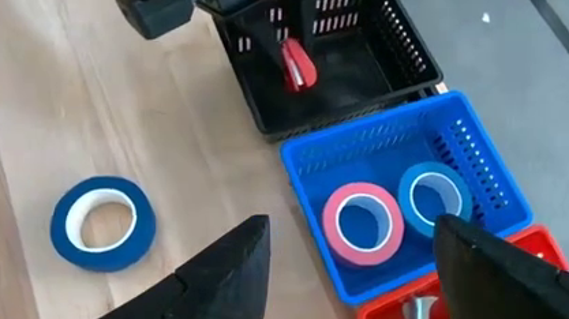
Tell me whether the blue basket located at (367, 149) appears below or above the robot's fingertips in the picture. Above
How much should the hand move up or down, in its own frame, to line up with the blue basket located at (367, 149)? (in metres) 0.06 m down
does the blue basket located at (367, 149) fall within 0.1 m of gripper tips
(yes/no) No
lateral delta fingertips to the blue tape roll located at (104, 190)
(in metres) 0.15 m left
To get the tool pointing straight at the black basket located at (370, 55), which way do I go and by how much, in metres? 0.04 m right and 0.00 m up
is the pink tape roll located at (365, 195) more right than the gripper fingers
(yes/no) Yes
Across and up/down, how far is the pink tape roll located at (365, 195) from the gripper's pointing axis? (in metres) 0.02 m right and 0.08 m down
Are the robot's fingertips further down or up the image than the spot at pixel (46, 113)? Down
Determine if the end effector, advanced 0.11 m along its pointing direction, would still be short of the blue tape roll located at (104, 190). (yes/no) Yes
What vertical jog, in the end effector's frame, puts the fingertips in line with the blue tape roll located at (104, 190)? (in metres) 0.07 m down
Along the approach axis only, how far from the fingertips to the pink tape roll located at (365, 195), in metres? 0.20 m
